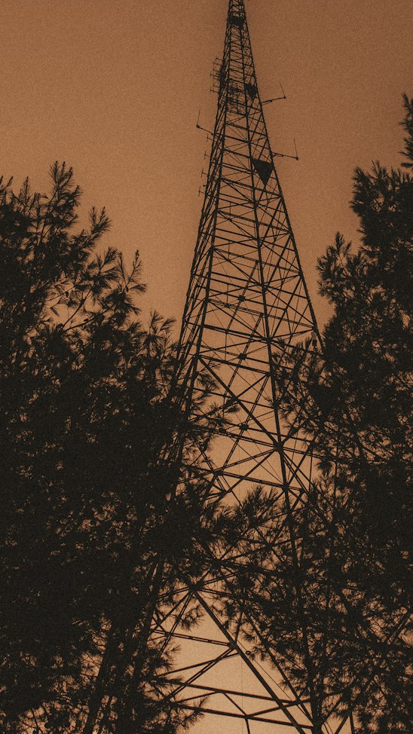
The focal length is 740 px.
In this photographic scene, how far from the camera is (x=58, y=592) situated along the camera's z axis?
21.5ft

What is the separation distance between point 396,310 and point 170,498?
127 inches

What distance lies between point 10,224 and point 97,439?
248 cm

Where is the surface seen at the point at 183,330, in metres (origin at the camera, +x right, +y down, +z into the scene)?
(-0.39, -0.66, 13.06)

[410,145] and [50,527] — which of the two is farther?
[410,145]

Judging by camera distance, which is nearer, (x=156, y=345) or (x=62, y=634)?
(x=62, y=634)

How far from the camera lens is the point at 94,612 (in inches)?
262

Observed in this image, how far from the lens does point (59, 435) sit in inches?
272

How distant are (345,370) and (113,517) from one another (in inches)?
117

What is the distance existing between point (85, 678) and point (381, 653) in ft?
8.54

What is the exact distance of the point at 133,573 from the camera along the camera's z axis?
7.19 m

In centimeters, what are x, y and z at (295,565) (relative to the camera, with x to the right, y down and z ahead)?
(89, 192, 765)

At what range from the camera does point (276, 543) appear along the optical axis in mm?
7839

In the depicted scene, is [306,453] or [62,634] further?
[306,453]

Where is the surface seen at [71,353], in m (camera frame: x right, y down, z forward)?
(-1.31, -0.15, 7.40)

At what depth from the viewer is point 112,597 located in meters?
6.77

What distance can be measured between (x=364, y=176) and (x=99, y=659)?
5.92 m

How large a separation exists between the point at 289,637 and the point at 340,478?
5.15ft

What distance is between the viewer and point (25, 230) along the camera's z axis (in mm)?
7817

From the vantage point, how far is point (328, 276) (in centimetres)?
898

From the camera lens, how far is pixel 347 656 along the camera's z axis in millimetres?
7175
